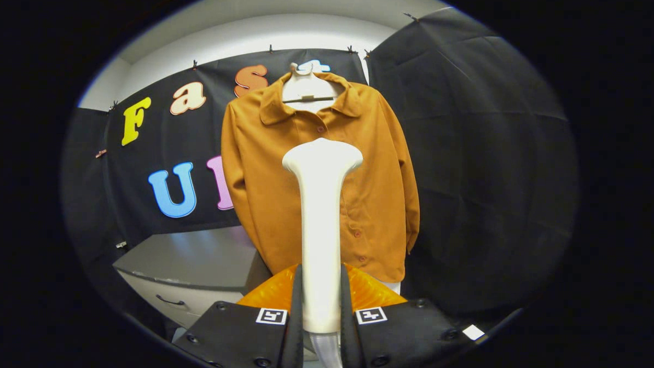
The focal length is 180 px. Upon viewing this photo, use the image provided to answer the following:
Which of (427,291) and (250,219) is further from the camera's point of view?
(427,291)

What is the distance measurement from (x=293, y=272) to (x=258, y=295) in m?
0.04

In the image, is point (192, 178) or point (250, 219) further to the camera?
point (192, 178)

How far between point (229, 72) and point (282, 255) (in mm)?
1119

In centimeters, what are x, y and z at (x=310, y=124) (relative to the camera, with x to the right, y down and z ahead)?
(-3.5, -14.9, 36.9)

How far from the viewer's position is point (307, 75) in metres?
0.37

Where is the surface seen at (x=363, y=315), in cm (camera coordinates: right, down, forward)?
(1.7, 6.9, 6.0)

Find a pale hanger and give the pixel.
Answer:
[308,88]

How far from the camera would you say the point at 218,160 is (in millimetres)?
796

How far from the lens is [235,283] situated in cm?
22.8

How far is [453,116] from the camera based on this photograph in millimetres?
558

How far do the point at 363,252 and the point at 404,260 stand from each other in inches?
6.31

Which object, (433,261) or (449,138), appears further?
(433,261)

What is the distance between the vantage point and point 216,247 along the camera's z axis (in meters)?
0.37

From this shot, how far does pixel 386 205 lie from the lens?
16.54 inches

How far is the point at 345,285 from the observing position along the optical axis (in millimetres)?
98

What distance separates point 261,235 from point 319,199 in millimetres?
286

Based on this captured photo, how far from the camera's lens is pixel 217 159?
79.4 cm
